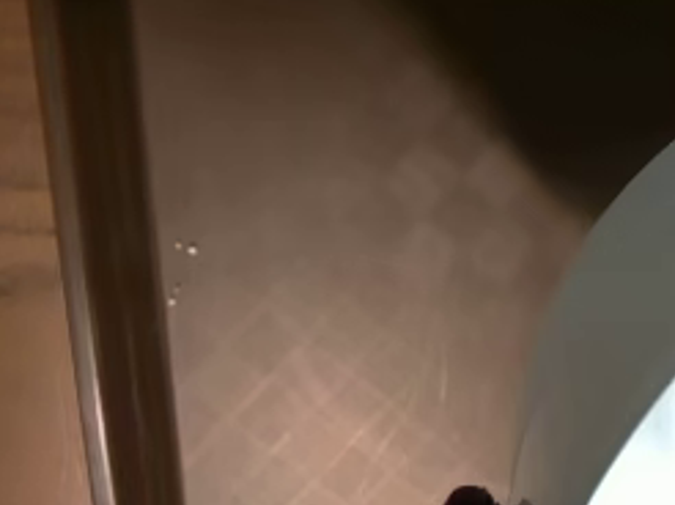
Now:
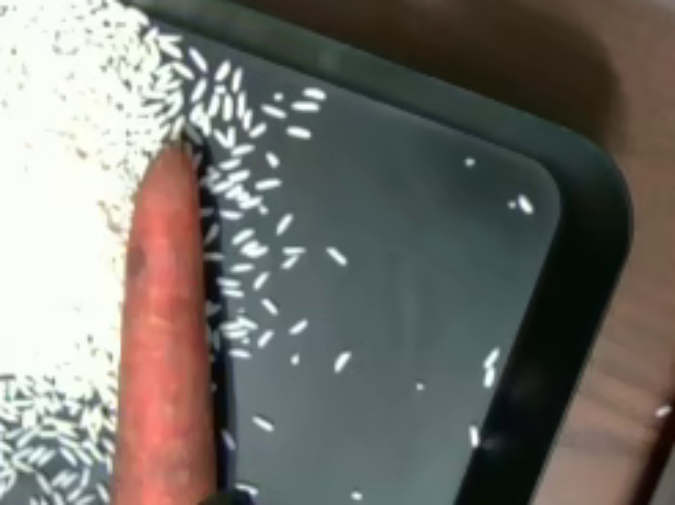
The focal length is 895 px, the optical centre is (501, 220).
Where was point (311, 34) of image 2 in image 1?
out of view
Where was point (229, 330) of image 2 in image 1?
out of view
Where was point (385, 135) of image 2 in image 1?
out of view
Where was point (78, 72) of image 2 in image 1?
out of view
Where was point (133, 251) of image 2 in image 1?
out of view
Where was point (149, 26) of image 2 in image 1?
out of view
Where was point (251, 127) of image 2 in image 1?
out of view
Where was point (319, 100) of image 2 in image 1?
out of view
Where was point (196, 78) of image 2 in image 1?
out of view
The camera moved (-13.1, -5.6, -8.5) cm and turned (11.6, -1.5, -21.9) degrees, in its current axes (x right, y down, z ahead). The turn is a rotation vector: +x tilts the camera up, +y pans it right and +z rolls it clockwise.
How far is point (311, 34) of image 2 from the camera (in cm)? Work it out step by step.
Same point in image 1: out of view, so can't triangulate
Depth ~ 24.2 cm
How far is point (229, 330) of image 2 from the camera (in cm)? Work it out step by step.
Same point in image 1: out of view, so can't triangulate
Depth ~ 25.0 cm
